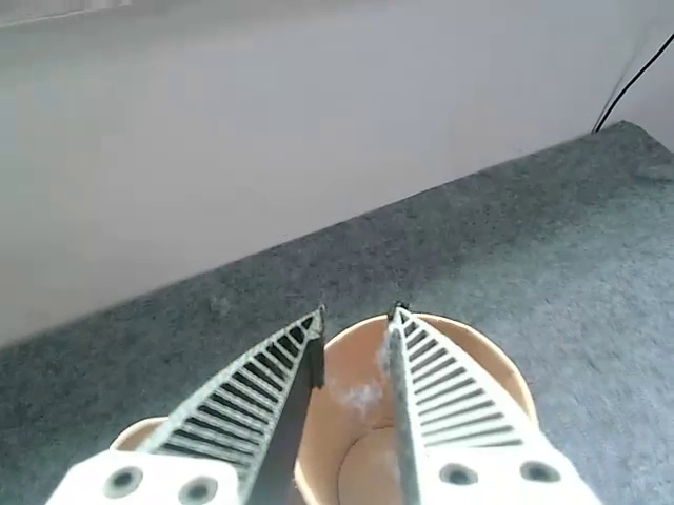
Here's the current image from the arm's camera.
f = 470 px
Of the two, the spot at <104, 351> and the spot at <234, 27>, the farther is the spot at <104, 351>.
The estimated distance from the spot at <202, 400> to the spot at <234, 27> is 10.9 inches.
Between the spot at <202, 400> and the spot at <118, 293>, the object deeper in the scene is the spot at <118, 293>.
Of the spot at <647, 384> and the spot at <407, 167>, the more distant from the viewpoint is the spot at <407, 167>.
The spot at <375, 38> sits 14.2 inches from the camera.
